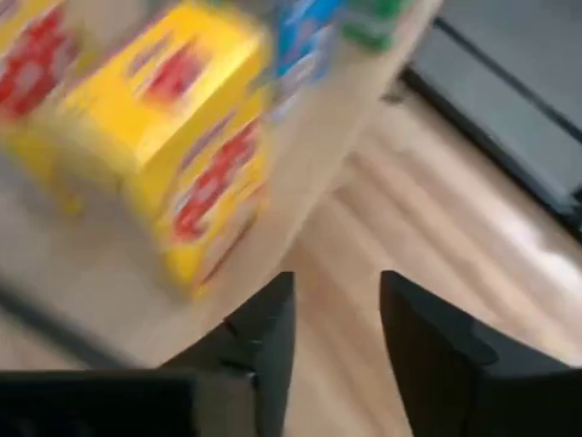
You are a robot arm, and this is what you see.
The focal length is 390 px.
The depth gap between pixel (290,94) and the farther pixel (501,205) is 0.163 m.
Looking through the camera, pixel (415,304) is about 0.082 m away.
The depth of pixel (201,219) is 0.174 m.
